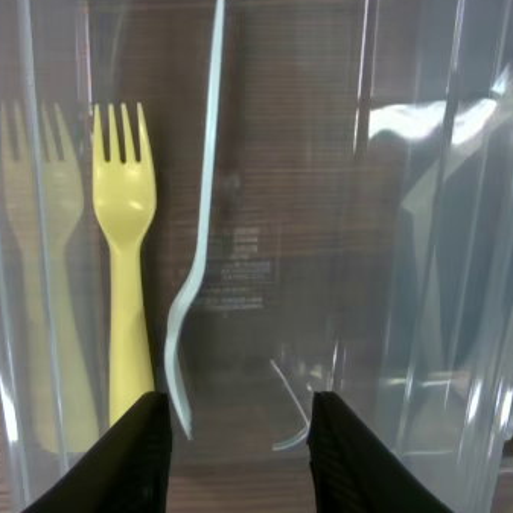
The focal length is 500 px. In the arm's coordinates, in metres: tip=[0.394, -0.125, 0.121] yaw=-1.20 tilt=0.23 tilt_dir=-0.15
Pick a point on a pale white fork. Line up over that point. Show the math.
Pale white fork: at (200, 226)
Going straight down, the gripper lands at: (208, 242)
Gap right in the image ≈ -0.005 m
Gap up in the image ≈ 0.007 m
Image right, in the arm's axes = (cos(yaw), sin(yaw)) = (cos(-1.20), sin(-1.20)) = (0.362, -0.932)
Image up, in the arm's axes = (-sin(yaw), cos(yaw)) = (0.932, 0.362)
Move = gap right * image right + gap up * image up = -0.005 * (0.362, -0.932) + 0.007 * (0.932, 0.362) = (0.005, 0.007) m
Target = tip + move = (0.394, -0.125) + (0.005, 0.007) = (0.399, -0.118) m
Length of the move = sqrt(0.005^2 + 0.007^2) = 0.009 m
Lined up to begin with (within 0.02 m)? 0.009 < 0.02, so yes
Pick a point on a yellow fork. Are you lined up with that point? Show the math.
Yellow fork: at (119, 254)
Going straight down, the gripper lands at: (208, 242)
Gap right in the image ≈ -0.038 m
Gap up in the image ≈ -0.001 m
Image right, in the arm's axes = (cos(yaw), sin(yaw)) = (cos(-1.20), sin(-1.20)) = (0.362, -0.932)
Image up, in the arm's axes = (-sin(yaw), cos(yaw)) = (0.932, 0.362)
Move = gap right * image right + gap up * image up = -0.038 * (0.362, -0.932) + (-0.001) * (0.932, 0.362) = (-0.015, 0.035) m
Target = tip + move = (0.394, -0.125) + (-0.015, 0.035) = (0.379, -0.090) m
Length of the move = sqrt((-0.015)^2 + 0.035^2) = 0.038 m
Lined up (within 0.02 m)? 0.038 >= 0.02, so no
